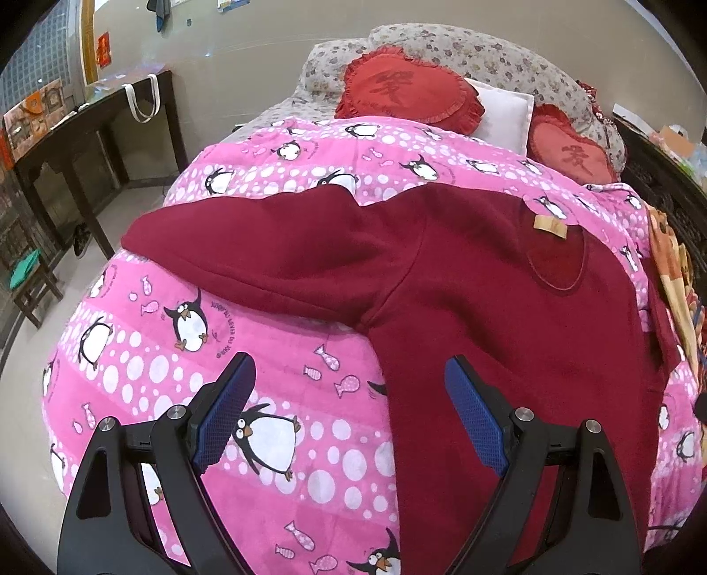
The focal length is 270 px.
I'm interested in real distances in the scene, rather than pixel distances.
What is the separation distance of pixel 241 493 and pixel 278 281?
0.172m

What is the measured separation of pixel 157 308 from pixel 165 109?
1685 millimetres

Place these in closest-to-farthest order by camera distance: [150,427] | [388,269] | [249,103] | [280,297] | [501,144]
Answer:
[150,427]
[280,297]
[388,269]
[501,144]
[249,103]

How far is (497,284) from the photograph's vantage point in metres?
0.238

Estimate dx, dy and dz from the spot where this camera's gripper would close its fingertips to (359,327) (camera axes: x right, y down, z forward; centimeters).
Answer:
(0.8, -0.5, 9.0)

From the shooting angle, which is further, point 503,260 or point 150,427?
point 503,260

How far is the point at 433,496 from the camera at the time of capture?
0.137 meters

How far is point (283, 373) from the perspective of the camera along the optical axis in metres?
0.199

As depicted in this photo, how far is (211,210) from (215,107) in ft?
4.569

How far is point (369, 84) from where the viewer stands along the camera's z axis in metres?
0.628

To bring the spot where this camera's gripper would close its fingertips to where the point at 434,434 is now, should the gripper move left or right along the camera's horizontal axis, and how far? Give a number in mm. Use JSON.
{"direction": "right", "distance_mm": 59}

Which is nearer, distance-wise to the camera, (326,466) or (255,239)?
(326,466)

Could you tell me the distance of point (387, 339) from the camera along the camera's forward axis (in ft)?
0.664

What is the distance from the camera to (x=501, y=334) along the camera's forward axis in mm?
205

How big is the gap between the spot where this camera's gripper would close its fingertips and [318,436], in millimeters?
83

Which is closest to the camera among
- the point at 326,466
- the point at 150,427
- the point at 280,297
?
the point at 150,427

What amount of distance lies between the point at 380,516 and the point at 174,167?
2.033 metres

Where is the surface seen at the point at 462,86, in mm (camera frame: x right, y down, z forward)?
(304, -550, 537)

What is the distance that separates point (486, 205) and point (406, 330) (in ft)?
0.572

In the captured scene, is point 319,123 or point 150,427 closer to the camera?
point 150,427

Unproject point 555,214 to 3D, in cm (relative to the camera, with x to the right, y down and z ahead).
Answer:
(27.0, -9.9, 27.4)

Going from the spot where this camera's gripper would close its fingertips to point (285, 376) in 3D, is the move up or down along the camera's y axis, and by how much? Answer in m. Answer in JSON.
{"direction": "down", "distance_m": 0.032}

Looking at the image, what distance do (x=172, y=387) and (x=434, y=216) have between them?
0.300 m

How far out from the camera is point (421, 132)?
0.380 metres

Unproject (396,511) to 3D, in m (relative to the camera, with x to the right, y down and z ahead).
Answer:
(0.031, 0.151, 0.138)

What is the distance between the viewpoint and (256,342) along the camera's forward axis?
212 millimetres

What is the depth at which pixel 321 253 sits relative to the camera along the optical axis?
237 millimetres
